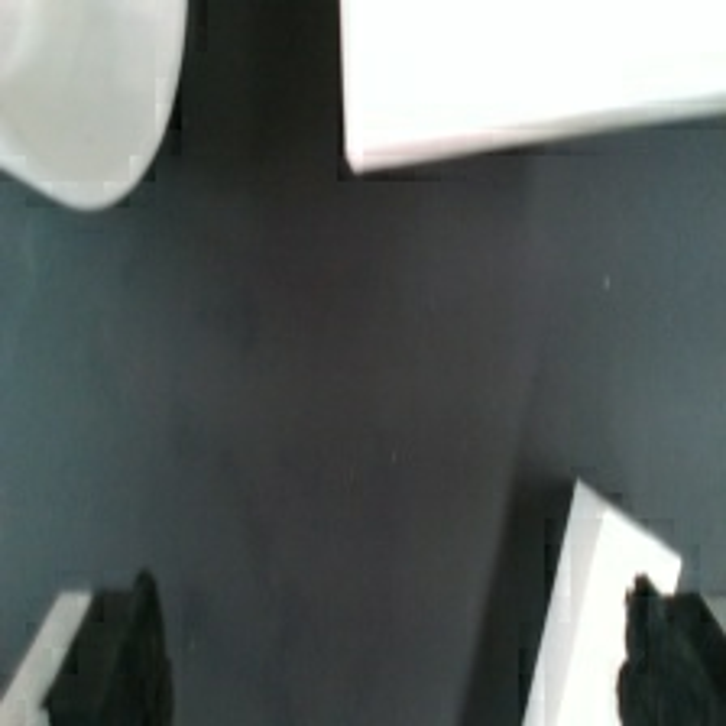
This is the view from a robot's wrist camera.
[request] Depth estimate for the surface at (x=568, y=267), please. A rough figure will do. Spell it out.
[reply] seventeen centimetres
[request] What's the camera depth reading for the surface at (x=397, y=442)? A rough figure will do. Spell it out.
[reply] eighteen centimetres
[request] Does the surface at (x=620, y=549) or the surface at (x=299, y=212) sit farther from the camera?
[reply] the surface at (x=299, y=212)
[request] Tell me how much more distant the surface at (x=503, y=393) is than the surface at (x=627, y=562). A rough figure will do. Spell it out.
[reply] four centimetres
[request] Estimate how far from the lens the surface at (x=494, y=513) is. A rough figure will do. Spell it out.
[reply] seventeen centimetres
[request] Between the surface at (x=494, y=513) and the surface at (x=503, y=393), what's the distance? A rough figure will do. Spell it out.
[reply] two centimetres
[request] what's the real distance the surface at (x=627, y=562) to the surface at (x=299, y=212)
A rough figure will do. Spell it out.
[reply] twelve centimetres
